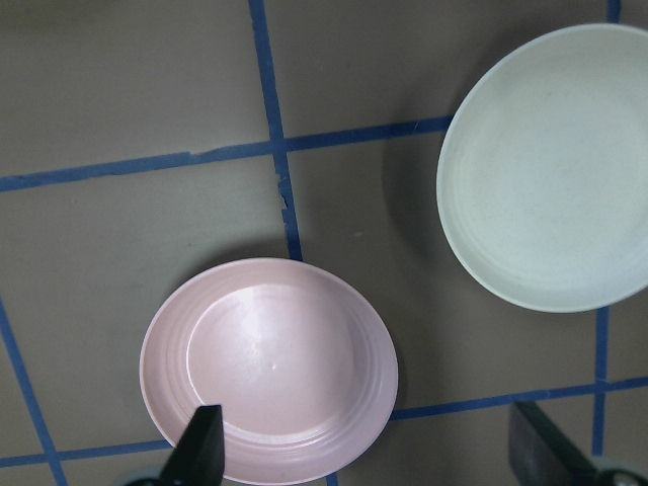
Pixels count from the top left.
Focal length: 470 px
1. Lateral offset direction of the pink plate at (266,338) relative to the TCP: left or right?
left
2. How far forward must the end effector still travel before its fingertips come level with the pink plate? Round it.
8in
